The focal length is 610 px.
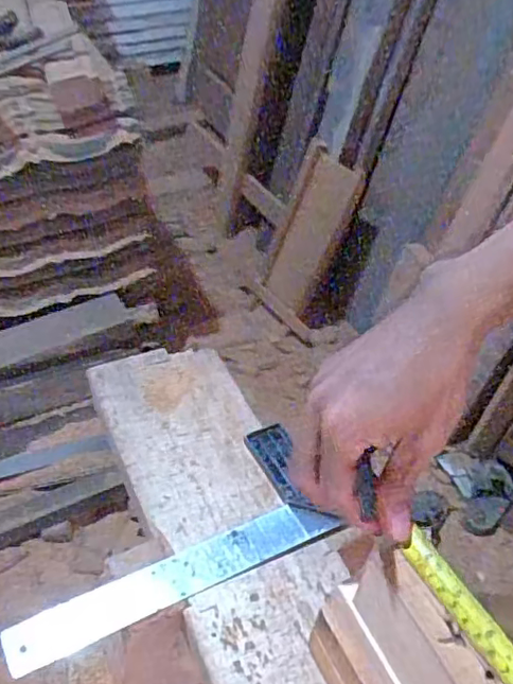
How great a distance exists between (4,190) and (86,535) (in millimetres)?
768

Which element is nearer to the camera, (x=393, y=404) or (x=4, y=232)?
(x=393, y=404)

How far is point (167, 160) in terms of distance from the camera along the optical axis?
4.989 ft

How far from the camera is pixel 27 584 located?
125.1 cm

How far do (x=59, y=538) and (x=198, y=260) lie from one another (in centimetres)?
86.8

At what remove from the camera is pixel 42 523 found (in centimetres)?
131.7

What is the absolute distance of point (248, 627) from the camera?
18.25 inches

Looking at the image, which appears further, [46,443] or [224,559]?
[46,443]

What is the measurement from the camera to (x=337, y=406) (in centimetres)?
33.3

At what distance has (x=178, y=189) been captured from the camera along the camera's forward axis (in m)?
1.609

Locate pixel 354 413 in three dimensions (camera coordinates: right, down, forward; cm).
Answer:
(5.2, 3.9, 32.6)

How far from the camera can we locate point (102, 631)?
0.458 meters

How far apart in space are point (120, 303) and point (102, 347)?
15.2 centimetres

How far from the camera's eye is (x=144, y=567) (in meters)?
0.495

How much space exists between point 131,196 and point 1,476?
71.0 cm

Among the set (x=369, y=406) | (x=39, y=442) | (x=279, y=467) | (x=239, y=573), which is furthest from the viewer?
(x=39, y=442)

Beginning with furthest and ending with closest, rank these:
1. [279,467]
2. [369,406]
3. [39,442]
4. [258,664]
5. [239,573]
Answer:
1. [39,442]
2. [279,467]
3. [239,573]
4. [258,664]
5. [369,406]

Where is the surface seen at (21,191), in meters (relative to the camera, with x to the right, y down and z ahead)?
(-0.504, -0.312, 1.368)

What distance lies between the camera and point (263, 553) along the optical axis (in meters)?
0.510

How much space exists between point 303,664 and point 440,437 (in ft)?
0.758

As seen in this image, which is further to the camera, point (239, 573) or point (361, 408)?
point (239, 573)

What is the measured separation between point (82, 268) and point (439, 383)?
4.432 feet

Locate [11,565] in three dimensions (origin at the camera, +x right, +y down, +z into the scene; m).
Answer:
(-0.545, 0.495, 1.270)
